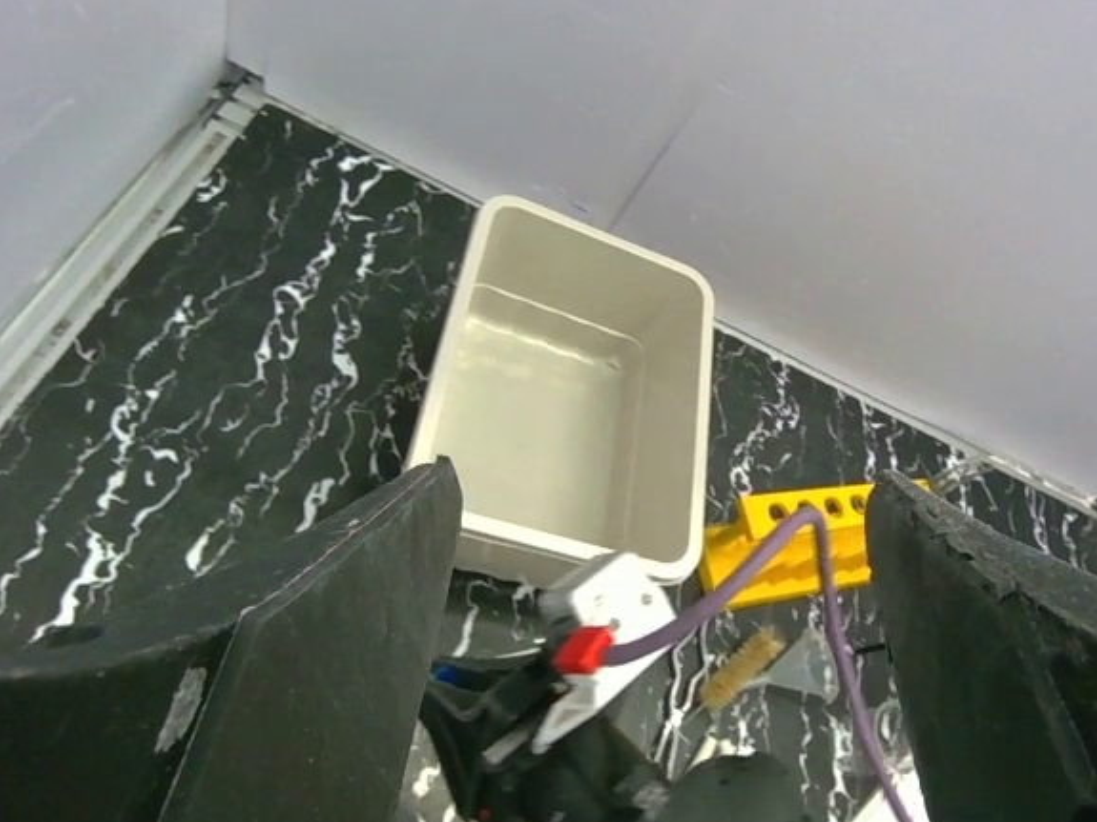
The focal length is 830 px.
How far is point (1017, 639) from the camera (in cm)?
8.6
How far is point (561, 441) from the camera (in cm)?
74.8
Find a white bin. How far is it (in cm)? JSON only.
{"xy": [563, 411], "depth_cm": 76.4}
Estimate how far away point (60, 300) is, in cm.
60.9
